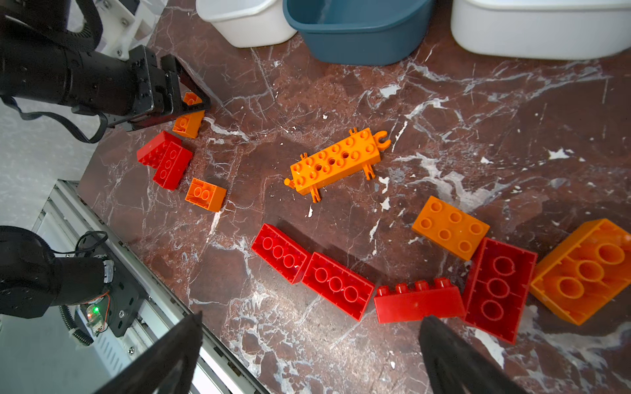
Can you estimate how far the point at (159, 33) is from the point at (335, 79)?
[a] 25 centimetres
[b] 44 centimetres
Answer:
b
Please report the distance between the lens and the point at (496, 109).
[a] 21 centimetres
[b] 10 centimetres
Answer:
a
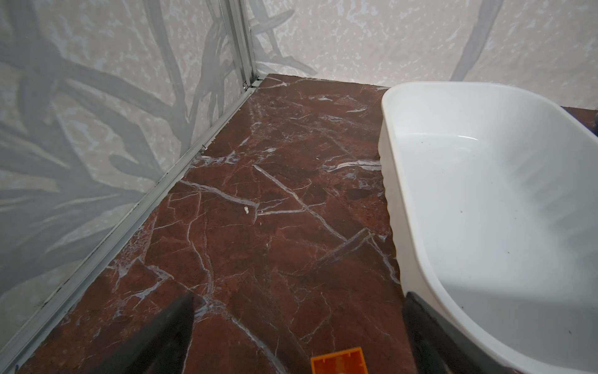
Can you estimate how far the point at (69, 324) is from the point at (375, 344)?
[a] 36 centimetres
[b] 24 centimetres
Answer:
b
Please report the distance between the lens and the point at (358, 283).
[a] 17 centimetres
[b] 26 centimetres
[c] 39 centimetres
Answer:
a
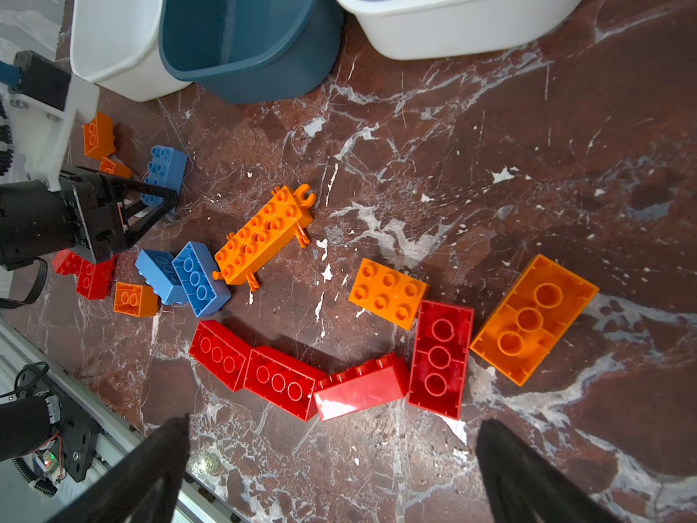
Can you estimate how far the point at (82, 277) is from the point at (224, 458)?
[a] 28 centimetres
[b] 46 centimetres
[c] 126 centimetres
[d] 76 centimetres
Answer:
a
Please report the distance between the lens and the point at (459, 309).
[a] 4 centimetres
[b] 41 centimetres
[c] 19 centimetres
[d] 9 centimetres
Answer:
c
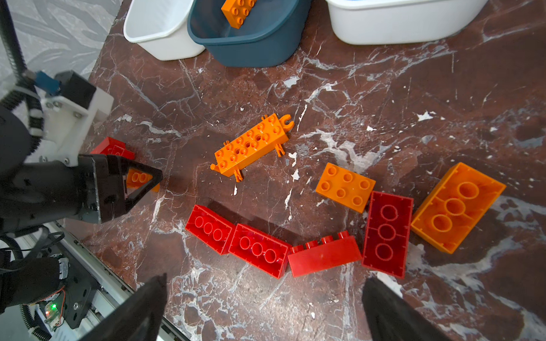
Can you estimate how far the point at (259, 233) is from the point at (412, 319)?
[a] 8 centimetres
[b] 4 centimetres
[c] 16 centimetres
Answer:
c
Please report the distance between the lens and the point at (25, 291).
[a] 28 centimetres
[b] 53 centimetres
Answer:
a
